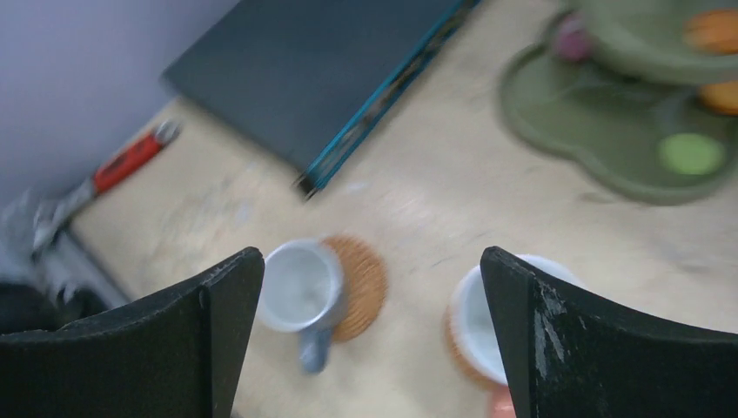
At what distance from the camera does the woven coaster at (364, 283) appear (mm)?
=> 372 millimetres
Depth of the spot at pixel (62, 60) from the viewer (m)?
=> 0.464 metres
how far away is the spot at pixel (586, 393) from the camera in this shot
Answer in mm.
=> 76 millimetres
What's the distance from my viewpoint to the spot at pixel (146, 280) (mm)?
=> 425 millimetres
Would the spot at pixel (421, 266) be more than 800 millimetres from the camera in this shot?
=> no
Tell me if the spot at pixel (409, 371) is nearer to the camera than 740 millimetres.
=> yes
